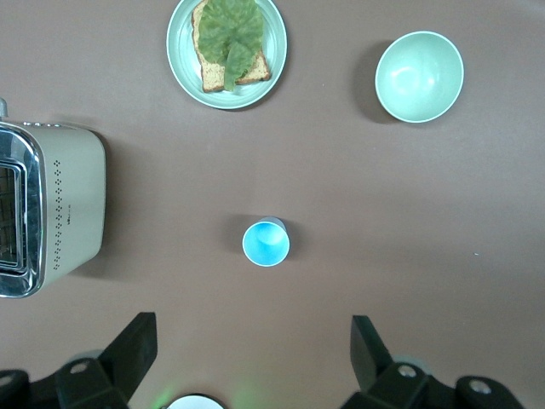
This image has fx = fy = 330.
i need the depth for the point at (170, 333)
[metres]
Approximately 0.68 m.
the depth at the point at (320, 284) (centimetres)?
Maybe 64 cm.
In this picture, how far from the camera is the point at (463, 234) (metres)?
Close to 0.61 m.
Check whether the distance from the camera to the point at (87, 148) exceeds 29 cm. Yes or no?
yes
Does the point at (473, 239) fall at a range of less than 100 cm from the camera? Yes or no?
yes
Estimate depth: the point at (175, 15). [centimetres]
Looks like 54 cm.
